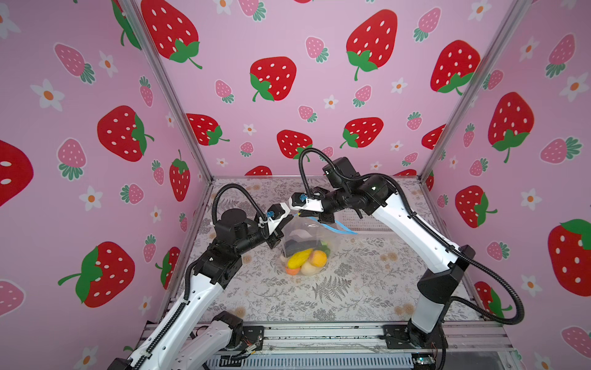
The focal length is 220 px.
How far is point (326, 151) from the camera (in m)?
1.161
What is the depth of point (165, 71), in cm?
84.6
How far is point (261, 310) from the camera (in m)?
0.821
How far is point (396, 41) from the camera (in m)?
0.783
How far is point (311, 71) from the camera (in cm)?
86.2
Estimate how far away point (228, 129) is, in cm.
106.0
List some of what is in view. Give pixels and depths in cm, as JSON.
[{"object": "aluminium frame rail", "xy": [286, 347], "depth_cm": 74.3}]
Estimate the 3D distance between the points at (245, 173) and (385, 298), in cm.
92.2
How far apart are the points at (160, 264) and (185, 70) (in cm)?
74.1
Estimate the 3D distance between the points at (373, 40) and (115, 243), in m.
1.057
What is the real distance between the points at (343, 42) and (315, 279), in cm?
88.2
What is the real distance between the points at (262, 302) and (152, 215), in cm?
51.4
